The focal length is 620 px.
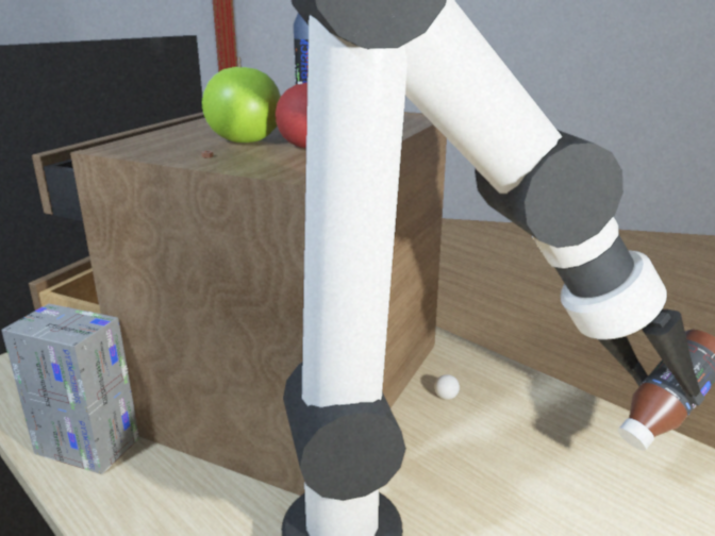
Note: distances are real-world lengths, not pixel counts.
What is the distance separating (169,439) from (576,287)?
0.482m

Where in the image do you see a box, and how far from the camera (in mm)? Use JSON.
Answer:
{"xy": [72, 386], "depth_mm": 650}

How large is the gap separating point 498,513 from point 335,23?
508mm

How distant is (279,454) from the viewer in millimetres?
653

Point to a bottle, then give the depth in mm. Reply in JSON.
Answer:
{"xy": [666, 394], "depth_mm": 602}

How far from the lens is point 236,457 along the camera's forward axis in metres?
0.685

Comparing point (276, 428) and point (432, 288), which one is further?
point (432, 288)

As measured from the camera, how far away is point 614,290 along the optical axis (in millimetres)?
547

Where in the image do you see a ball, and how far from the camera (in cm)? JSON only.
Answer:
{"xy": [447, 386], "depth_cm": 80.4}

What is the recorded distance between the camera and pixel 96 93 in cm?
115.8

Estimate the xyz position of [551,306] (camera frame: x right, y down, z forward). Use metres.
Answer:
(0.778, 0.156, 2.503)

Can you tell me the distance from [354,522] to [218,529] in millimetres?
162

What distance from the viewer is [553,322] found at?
2382 millimetres

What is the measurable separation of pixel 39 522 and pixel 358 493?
3.687 ft

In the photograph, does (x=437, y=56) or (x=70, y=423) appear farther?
(x=70, y=423)

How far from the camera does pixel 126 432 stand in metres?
0.722

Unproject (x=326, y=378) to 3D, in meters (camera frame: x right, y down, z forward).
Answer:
(-0.024, 0.086, 0.486)

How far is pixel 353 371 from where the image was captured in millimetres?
482

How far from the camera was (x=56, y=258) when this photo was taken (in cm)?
119.5

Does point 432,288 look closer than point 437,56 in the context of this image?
No
